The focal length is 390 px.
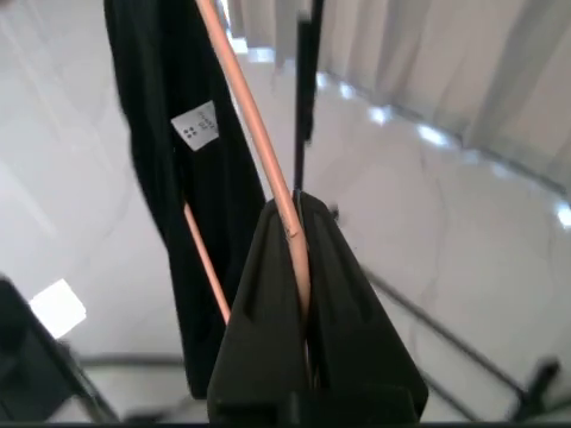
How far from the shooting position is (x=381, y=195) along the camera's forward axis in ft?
4.52

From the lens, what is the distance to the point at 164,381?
99.2cm

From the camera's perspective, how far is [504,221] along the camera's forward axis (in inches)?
51.41

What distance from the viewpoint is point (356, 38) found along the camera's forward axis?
144.3 centimetres

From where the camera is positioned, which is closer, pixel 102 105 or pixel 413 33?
pixel 413 33

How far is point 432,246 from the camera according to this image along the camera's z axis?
1.26 metres

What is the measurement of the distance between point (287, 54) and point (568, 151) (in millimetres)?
1125

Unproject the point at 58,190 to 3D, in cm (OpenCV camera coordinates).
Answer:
(-83.6, -8.6, 135.6)

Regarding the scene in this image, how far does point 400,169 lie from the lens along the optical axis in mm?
1443

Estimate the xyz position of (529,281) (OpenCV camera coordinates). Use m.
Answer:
(0.733, 0.202, 1.186)

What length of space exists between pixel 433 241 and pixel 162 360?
906mm

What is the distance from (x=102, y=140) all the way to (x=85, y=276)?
603 millimetres

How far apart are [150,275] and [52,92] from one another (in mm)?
1114

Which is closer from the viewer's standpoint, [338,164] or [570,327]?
[570,327]

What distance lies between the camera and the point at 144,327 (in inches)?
42.25

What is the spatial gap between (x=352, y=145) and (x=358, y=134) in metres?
0.06

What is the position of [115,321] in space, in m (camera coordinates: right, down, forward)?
(-0.493, 0.314, 1.082)

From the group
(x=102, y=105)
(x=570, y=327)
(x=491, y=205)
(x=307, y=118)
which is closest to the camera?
(x=307, y=118)

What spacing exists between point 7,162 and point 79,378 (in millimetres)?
1420

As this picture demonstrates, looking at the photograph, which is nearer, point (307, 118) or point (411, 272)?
point (307, 118)

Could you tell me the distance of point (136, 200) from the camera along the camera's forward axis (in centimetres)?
133.3

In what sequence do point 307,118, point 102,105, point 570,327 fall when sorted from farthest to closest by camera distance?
point 102,105
point 570,327
point 307,118

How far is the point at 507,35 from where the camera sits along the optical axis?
107.5 centimetres
